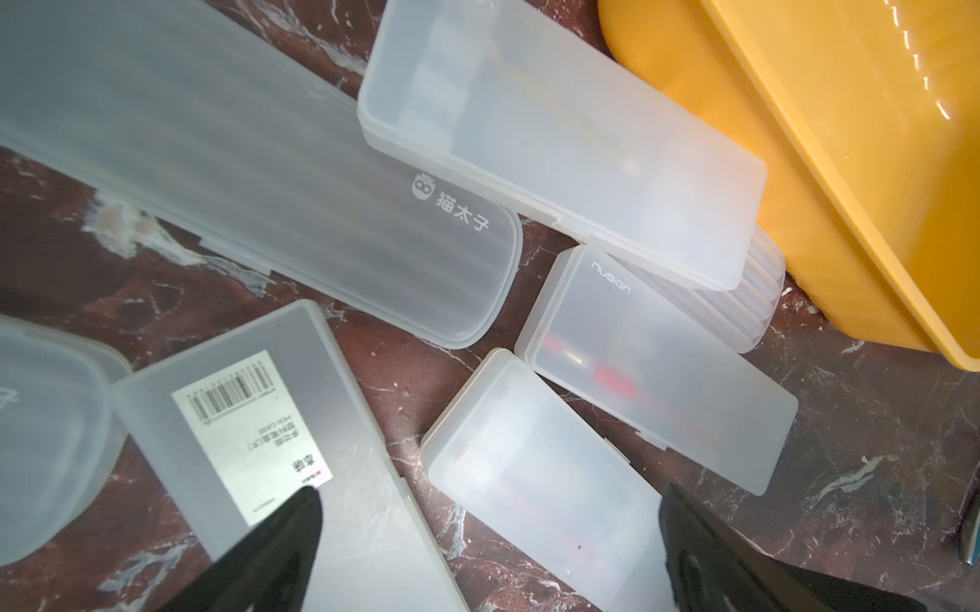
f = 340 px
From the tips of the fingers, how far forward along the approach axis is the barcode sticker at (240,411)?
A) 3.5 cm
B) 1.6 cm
A

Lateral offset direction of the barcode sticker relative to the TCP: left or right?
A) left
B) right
A

